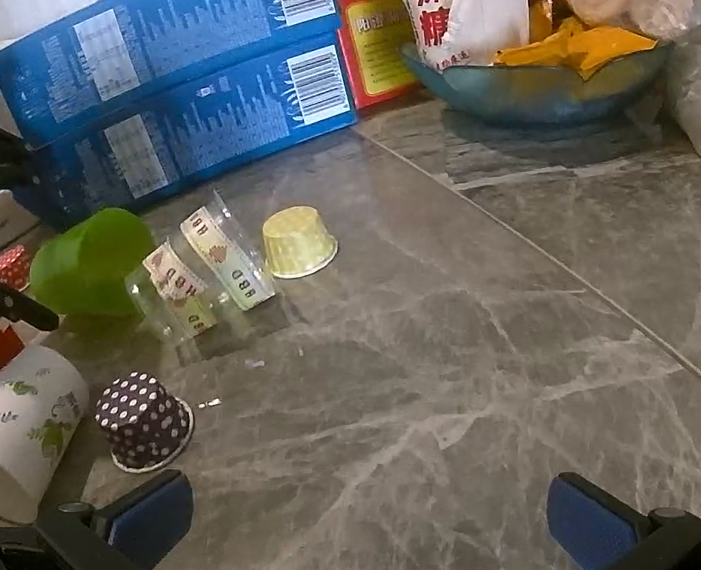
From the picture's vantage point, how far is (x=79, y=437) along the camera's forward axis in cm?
28.2

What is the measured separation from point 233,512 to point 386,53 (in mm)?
466

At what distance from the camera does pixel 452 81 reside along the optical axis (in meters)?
0.400

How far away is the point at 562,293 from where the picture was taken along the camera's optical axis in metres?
0.282

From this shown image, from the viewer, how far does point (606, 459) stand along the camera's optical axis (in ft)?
0.654

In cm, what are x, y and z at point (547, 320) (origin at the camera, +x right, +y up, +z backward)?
(9.9, -1.7, -26.9)

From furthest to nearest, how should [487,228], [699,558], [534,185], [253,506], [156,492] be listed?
[534,185] > [487,228] > [253,506] > [156,492] > [699,558]

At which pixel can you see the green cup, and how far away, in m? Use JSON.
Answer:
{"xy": [92, 270], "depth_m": 0.334}

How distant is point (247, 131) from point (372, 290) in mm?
265

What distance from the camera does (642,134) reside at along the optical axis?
406 millimetres

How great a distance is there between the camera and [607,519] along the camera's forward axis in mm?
93

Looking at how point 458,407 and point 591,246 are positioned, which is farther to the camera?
point 591,246

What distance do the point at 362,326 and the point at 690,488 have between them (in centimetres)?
18.3

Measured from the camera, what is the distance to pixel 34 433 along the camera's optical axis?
236mm

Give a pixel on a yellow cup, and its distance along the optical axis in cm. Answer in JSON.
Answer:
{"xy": [298, 239], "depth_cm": 34.4}

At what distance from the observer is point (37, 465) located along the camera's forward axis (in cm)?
23.1

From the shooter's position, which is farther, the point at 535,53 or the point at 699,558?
the point at 535,53

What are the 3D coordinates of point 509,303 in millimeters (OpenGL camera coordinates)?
(83, -9, -286)

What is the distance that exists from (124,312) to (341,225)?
161mm
